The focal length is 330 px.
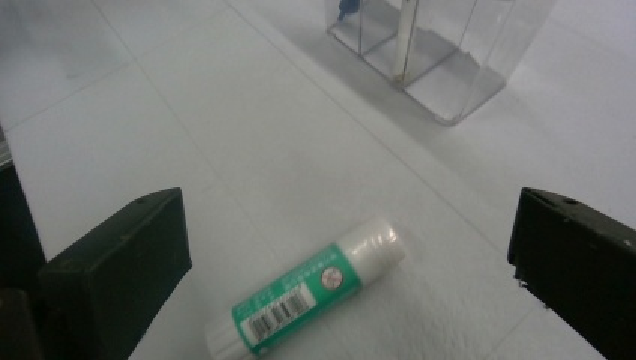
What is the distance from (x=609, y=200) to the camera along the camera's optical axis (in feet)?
0.580

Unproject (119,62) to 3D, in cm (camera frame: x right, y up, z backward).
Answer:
(-16.0, 9.5, -26.2)

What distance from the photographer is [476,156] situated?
0.196 metres

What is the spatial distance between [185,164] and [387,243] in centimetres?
13.9

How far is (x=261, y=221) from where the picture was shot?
19.0 centimetres

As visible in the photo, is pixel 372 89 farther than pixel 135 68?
No

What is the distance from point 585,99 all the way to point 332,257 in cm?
19.4

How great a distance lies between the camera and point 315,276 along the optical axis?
14.8 centimetres

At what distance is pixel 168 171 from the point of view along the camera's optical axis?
21.1 cm

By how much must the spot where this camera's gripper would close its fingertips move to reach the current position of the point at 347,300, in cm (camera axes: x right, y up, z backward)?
(0.6, -5.5, -5.4)

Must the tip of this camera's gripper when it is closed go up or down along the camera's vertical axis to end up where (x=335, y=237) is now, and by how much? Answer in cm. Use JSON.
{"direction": "down", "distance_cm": 2.6}

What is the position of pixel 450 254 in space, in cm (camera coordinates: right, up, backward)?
(7.0, -4.0, -17.2)

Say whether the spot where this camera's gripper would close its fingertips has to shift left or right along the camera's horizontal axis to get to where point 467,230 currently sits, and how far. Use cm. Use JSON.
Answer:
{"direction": "right", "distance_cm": 7.3}

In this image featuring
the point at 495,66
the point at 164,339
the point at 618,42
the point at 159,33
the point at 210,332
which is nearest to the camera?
the point at 210,332

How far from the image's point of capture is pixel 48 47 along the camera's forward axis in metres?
0.278

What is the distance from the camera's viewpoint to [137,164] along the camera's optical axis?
216mm

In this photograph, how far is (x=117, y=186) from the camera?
0.210 m

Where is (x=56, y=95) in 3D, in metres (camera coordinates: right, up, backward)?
(-0.203, 0.066, -0.252)

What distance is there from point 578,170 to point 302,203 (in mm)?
160

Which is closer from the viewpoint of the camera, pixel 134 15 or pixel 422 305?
pixel 422 305

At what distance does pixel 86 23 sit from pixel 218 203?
0.231 m

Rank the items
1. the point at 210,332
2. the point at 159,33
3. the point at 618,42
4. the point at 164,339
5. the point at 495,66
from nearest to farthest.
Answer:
the point at 210,332
the point at 164,339
the point at 495,66
the point at 618,42
the point at 159,33

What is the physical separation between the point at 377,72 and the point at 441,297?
0.153 m

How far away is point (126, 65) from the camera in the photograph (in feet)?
0.852

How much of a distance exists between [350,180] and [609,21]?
0.740ft

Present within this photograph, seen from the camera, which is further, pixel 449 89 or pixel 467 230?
pixel 449 89

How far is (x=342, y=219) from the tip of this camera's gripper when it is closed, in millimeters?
75
